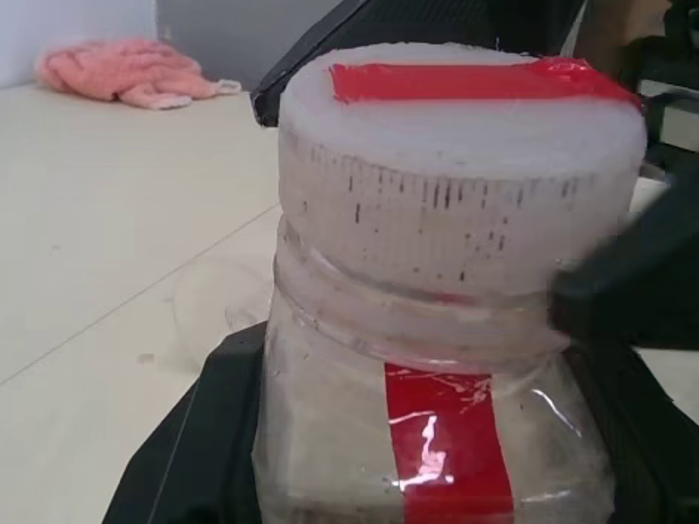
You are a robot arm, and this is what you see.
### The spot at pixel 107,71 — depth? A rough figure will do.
62 cm

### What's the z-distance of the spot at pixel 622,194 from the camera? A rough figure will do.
6 cm

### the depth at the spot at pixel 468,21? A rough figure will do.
11 cm

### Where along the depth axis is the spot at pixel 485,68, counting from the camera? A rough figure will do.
7 cm

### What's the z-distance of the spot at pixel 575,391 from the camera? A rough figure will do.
7 cm

